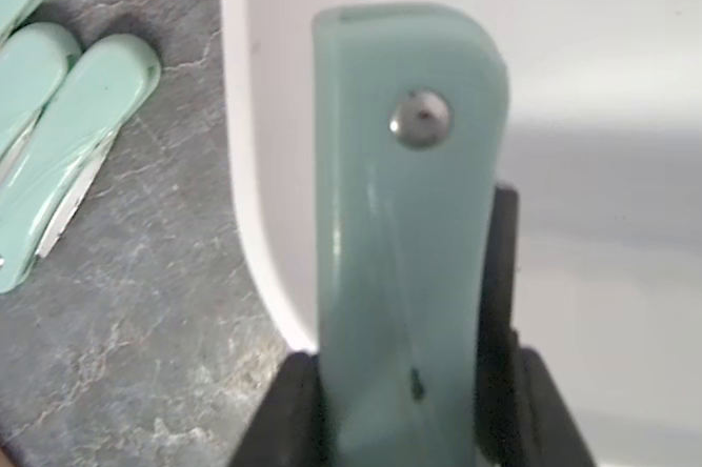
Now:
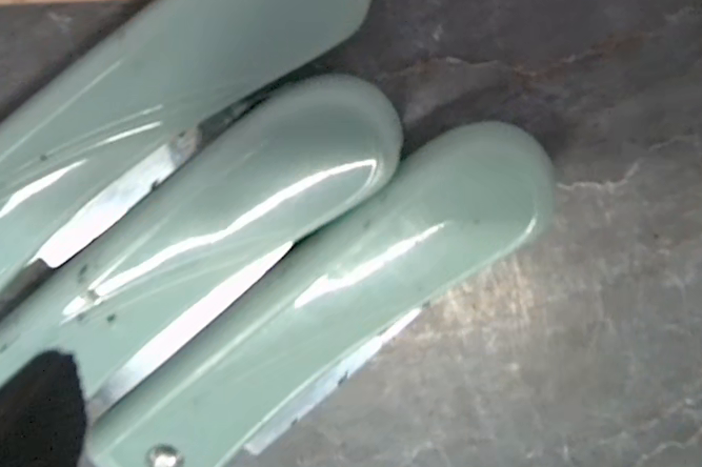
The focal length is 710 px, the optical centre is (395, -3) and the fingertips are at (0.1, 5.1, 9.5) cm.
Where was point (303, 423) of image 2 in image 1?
[69, 237]
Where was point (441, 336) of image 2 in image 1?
[132, 174]
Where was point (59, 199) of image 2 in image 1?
out of view
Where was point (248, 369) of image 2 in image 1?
[20, 196]
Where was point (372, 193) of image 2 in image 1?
[59, 83]
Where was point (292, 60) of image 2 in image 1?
[10, 18]
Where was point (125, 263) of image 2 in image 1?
out of view
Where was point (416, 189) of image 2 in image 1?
[77, 77]
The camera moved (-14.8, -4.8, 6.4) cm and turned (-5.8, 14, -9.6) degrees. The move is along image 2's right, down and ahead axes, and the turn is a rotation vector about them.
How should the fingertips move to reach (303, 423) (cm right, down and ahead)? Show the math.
Same point in image 1: (69, 237)
Lens distortion: small
Corrected for the turn = (69, 237) rotated by (5.8, -14, 9.6) degrees = (-196, 112)
Disparity in x = -196 − 303 = -499 px
Pixels from centre = -196 − 395 = -591 px
Depth = (focal length × move right − pixels from centre × move ahead) ÷ disparity = (710 × (-14.8) − (-591) × 6.4) ÷ (-499) = (-10508 − (-3782.4)) ÷ (-499) = -6725.6 ÷ (-499) = 13.5 cm
Right of the camera ≈ -1.8 cm
Down from the camera ≈ 7.6 cm
Offset = (right, down, depth) − fingertips = (-1.8, 7.6, 13.5) − (0.1, 5.1, 9.5) = (-1.9, 2.5, 4.0) cm
Is that point where the fingertips would close? no
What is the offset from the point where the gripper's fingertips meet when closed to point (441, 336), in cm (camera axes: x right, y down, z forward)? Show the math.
Same point in image 1: (132, 174)
Lens distortion: small
Corrected for the turn = (132, 174) rotated by (5.8, -14, 9.6) degrees = (-106, 51)
Disparity in x = -106 − 441 = -547 px
Pixels from centre = -106 − 395 = -501 px
Depth = (focal length × move right − pixels from centre × move ahead) ÷ disparity = (710 × (-14.8) − (-501) × 6.4) ÷ (-547) = (-10508 − (-3206.4)) ÷ (-547) = -7301.6 ÷ (-547) = 13.3 cm
Right of the camera ≈ 0.9 cm
Down from the camera ≈ 6.0 cm
Offset = (right, down, depth) − fingertips = (0.9, 6.0, 13.3) − (0.1, 5.1, 9.5) = (0.8, 0.9, 3.8) cm
Is that point where the fingertips would close? no
